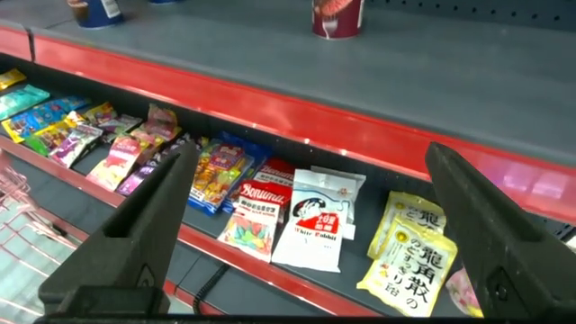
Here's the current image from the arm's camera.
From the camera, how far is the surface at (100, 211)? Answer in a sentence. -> Relative to the camera, the surface at (100, 211) sits at a depth of 119.0 centimeters.
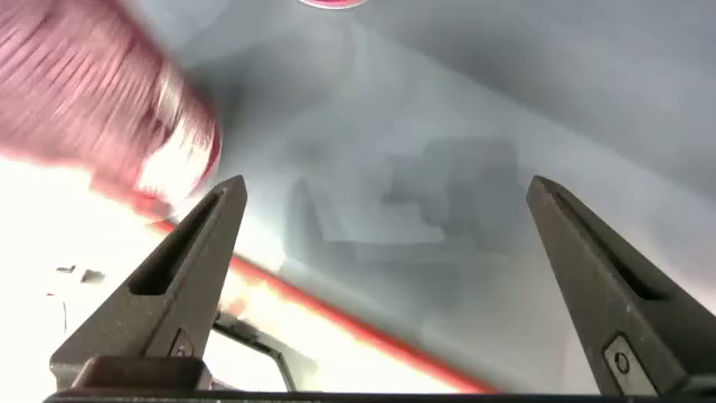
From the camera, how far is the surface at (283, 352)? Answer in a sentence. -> Relative to the camera, the surface at (283, 352) sits at a depth of 17.5 centimeters.
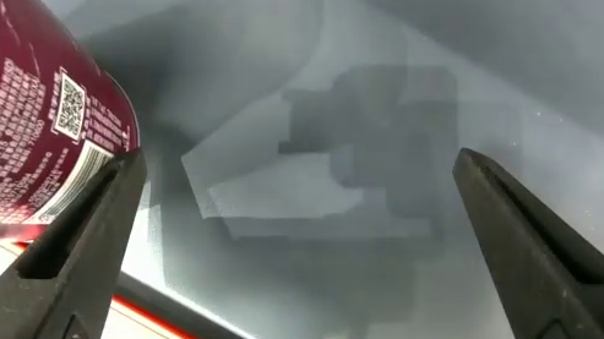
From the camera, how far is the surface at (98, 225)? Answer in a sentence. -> Relative to the camera, the surface at (98, 225) sits at a depth of 8.7 centimeters.
